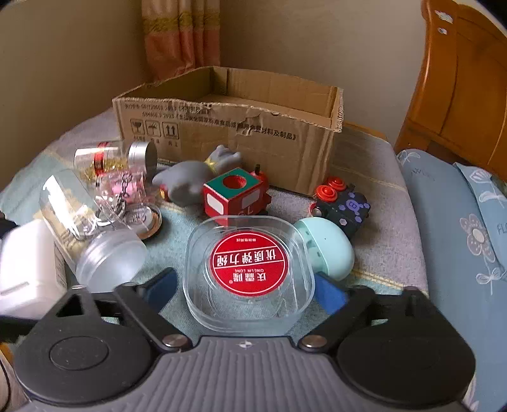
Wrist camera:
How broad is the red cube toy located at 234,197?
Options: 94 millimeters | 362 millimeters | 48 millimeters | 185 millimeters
48 millimeters

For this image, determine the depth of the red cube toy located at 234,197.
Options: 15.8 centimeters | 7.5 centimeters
15.8 centimeters

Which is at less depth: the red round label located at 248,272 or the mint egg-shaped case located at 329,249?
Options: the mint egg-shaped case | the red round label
the red round label

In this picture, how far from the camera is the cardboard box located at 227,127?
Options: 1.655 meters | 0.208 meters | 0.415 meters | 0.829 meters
0.208 meters

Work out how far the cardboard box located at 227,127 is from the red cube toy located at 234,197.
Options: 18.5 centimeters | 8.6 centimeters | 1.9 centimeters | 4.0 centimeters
8.6 centimeters

